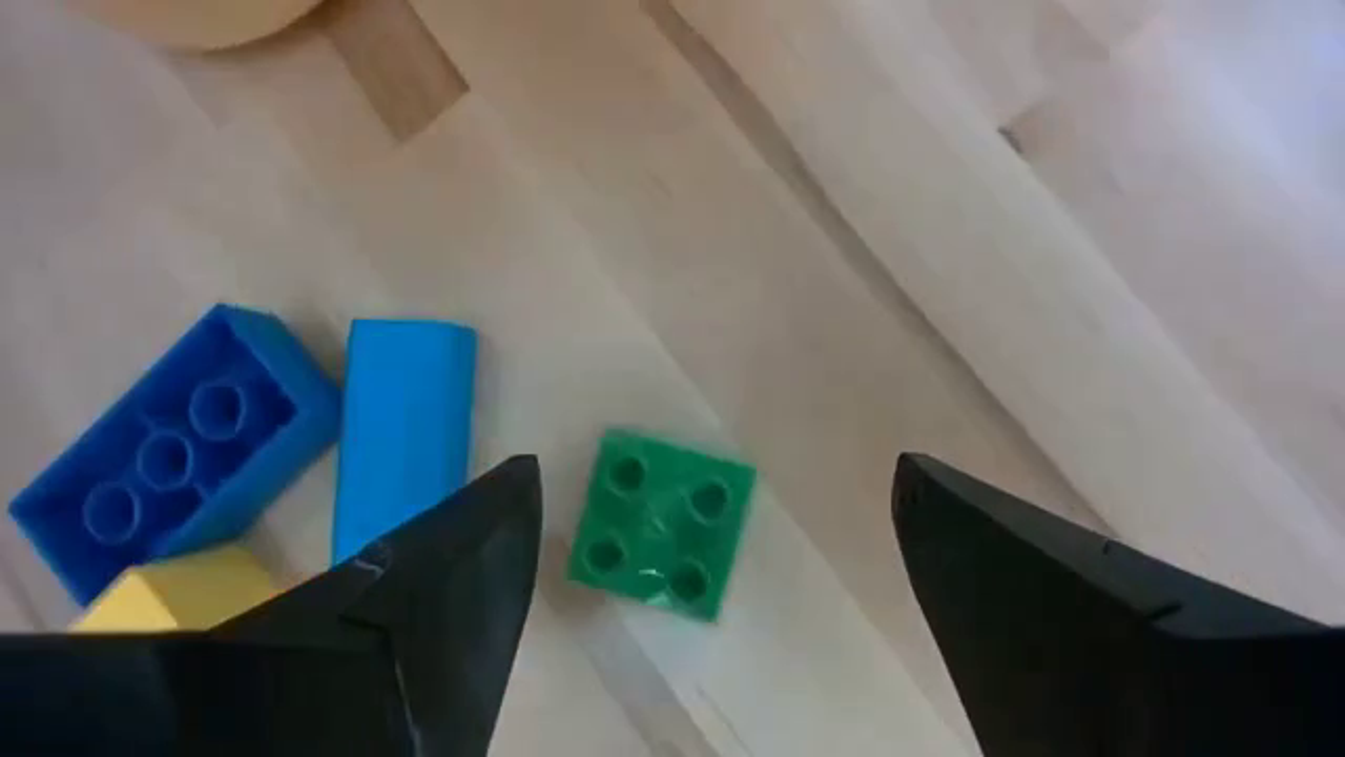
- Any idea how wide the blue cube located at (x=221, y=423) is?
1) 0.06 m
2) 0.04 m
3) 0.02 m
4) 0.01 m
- 2) 0.04 m
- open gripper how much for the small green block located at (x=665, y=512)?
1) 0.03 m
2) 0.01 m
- 1) 0.03 m
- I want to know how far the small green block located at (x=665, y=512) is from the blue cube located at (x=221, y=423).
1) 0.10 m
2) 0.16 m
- 1) 0.10 m
